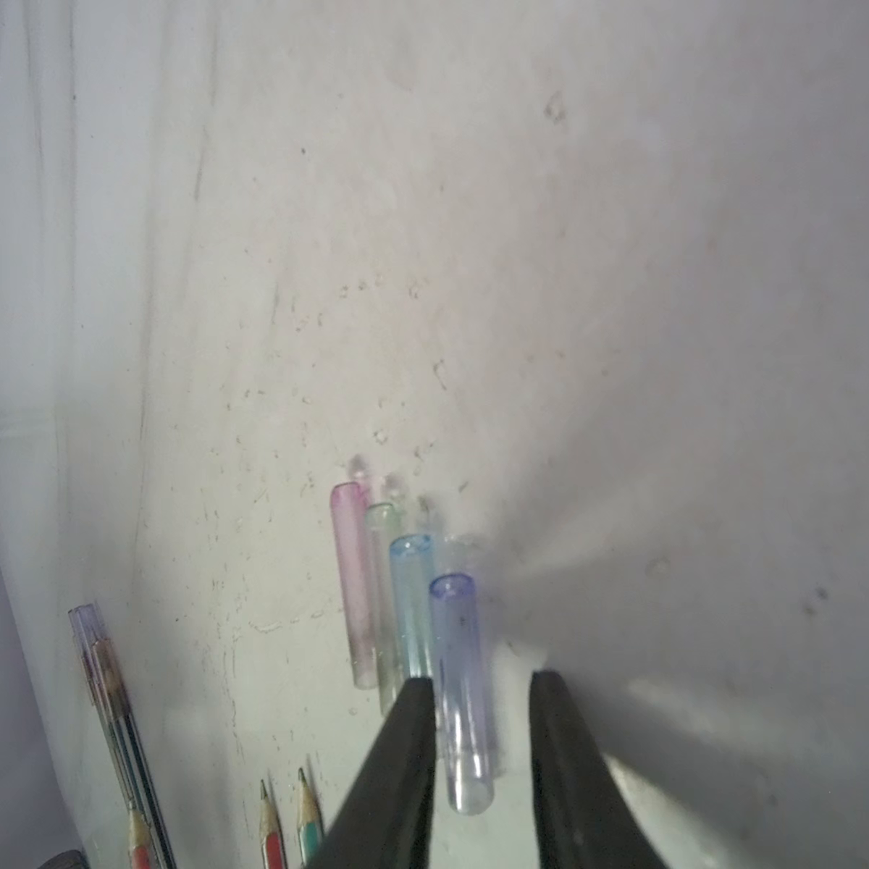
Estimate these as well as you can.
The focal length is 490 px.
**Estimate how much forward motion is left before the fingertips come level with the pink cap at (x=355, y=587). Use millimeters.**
About 28 mm along the axis.

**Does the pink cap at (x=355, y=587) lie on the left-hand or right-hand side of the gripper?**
Left, as far as I can tell.

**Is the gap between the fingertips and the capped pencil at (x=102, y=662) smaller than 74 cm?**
Yes.

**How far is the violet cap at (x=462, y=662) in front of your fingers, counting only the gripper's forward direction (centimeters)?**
1.0 cm.

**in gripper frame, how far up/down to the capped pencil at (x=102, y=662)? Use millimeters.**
Go 179 mm down.

